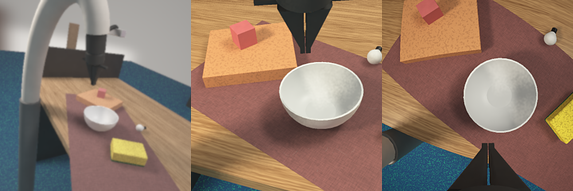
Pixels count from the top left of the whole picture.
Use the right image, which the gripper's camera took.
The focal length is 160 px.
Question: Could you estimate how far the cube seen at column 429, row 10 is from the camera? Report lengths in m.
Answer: 0.294

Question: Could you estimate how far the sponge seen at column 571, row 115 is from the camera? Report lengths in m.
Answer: 0.304

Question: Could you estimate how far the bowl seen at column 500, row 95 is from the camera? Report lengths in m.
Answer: 0.350

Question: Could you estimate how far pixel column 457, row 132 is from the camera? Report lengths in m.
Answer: 0.362

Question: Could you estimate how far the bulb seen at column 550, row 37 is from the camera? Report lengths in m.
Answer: 0.316

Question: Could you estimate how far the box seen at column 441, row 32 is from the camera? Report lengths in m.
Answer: 0.335

